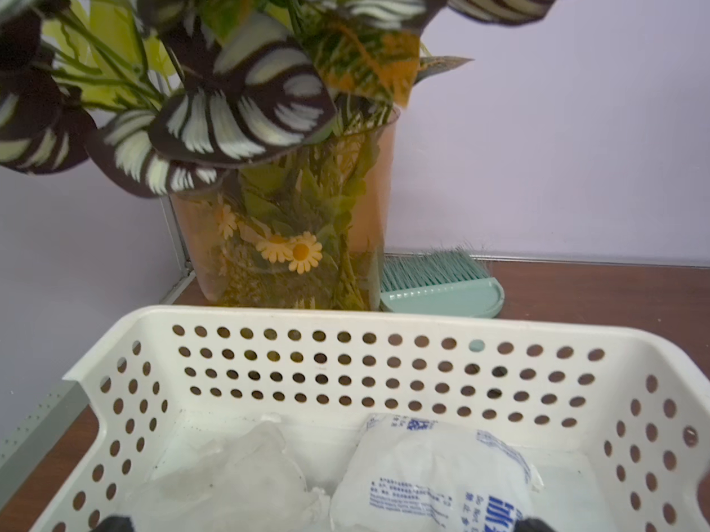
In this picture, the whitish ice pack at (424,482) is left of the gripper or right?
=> right
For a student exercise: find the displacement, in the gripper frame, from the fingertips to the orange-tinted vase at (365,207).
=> 3.0 centimeters to the right, 3.0 centimeters up and 19.6 centimeters forward
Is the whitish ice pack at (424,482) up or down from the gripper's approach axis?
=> down
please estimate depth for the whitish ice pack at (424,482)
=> 19.9 centimeters
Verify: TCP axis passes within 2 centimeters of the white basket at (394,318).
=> nope
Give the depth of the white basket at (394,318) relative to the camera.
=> 22.2 centimeters
